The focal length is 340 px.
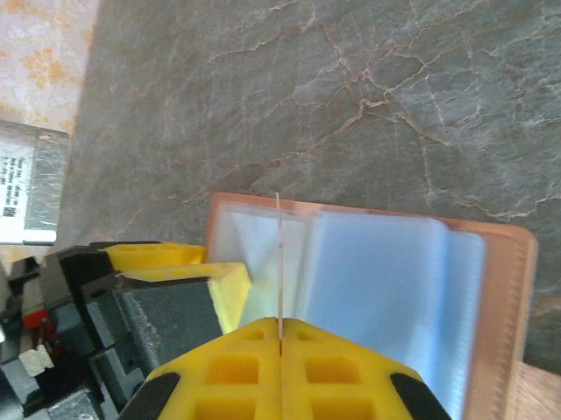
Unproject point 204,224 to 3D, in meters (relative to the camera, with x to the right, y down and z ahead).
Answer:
(-0.053, 0.012, 0.228)

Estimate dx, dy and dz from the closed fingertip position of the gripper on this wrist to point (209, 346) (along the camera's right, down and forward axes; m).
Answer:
(-0.016, -0.005, -0.020)

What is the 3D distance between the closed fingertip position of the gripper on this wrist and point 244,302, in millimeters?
85

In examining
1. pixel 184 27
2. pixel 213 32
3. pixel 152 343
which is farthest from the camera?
pixel 184 27

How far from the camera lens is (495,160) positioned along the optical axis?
11.8 centimetres

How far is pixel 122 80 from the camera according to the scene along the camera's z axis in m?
0.37

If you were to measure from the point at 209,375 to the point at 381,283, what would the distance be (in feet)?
0.26

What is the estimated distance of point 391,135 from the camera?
0.15 m

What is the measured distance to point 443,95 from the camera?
13.3cm

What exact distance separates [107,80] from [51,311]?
1.175ft

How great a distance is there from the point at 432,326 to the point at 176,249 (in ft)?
0.45

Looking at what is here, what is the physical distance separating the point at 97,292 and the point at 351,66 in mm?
150

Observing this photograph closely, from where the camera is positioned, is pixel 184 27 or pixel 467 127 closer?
pixel 467 127

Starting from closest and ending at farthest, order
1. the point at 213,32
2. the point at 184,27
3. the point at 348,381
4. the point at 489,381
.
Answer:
1. the point at 348,381
2. the point at 489,381
3. the point at 213,32
4. the point at 184,27

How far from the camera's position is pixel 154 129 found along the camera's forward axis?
29.7cm

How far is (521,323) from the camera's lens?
107 mm

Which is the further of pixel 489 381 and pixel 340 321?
pixel 340 321

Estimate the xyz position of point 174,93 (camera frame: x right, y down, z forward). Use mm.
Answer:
(-90, -94, 282)

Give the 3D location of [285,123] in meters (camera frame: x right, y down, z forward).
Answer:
(0.001, -0.046, 0.190)

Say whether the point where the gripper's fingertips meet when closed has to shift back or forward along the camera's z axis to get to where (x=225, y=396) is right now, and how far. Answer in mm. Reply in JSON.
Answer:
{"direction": "back", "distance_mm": 35}

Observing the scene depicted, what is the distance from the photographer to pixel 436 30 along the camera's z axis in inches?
5.45

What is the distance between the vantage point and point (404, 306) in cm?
12.1

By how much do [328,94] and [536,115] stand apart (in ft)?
0.29

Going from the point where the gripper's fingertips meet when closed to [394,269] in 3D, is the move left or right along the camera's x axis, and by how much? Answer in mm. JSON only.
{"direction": "right", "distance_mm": 40}

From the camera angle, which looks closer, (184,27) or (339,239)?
(339,239)

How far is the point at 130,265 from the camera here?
17.8 cm

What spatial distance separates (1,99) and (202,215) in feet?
1.43
